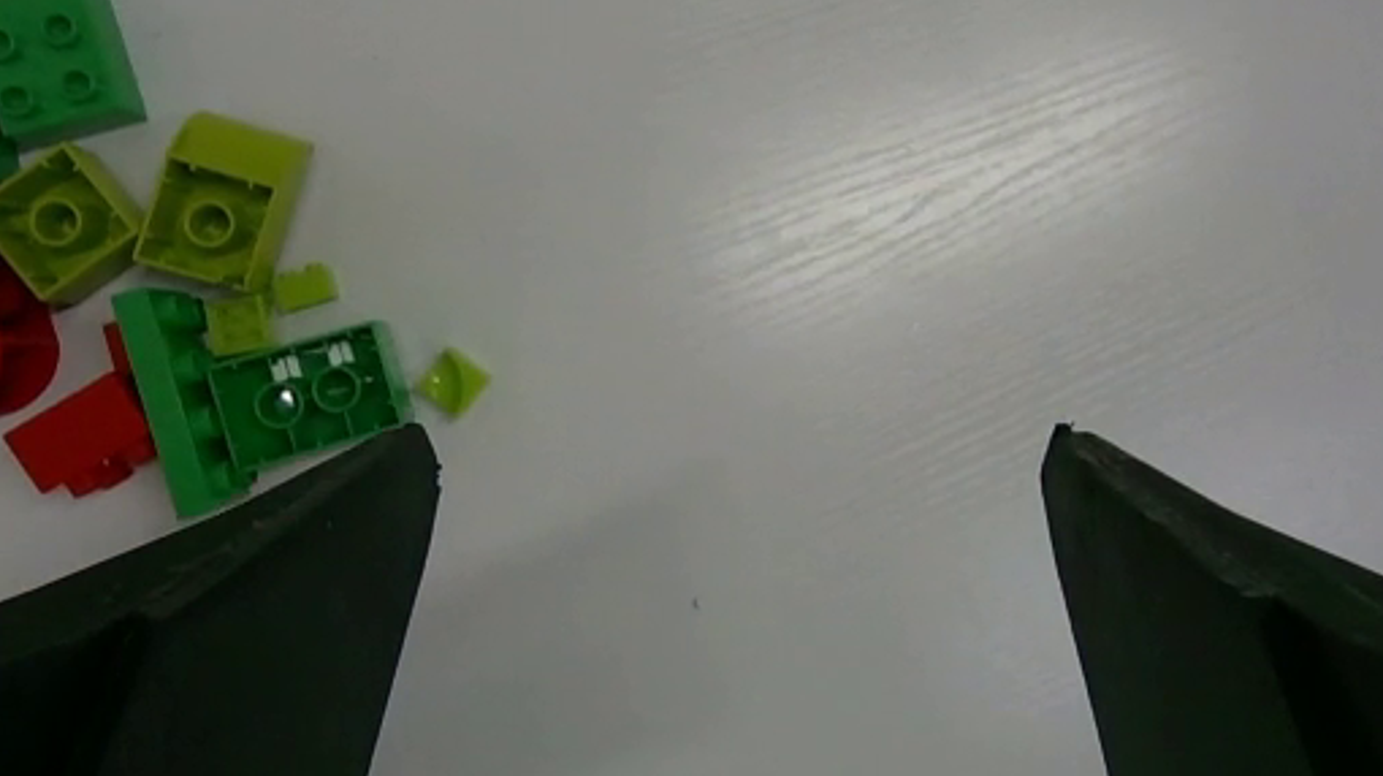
1. Considering the gripper fingers open to 70 millimeters, is the lime brick near (58,218) too wide to fit between them?
a. Yes
b. No
b
2. can you tell me if the red lego brick near (82,443) is down or up from the lime brick near (58,218) in the picture?
a. up
b. down
b
3. Check this for me: is the red lego brick near (82,443) narrower than 60 millimeters?
a. No
b. Yes
b
4. Which way sideways should the lime brick near (58,218) move so that it sits halfway across the photo horizontally?
a. left
b. right
b
